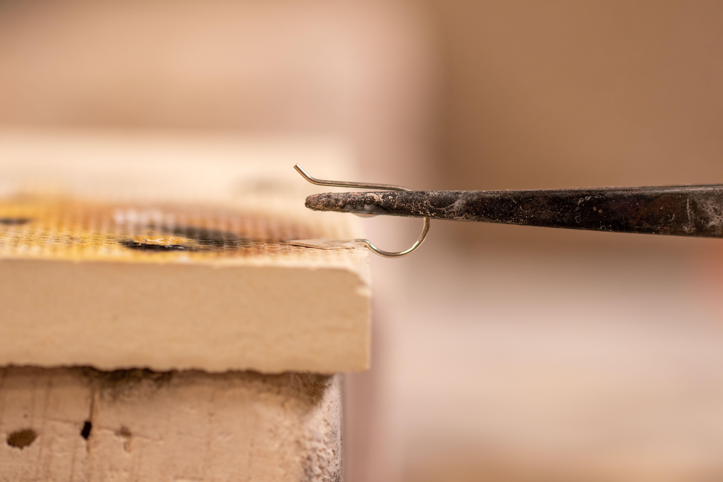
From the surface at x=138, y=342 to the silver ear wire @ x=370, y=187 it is 3.5 cm.
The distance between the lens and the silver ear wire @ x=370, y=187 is 10.4 cm.
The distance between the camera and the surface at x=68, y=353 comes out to 8.5 cm.
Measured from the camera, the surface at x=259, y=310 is 8.5 cm away.
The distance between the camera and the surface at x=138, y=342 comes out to 8.5 cm.
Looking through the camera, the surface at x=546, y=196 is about 9.1 cm away.
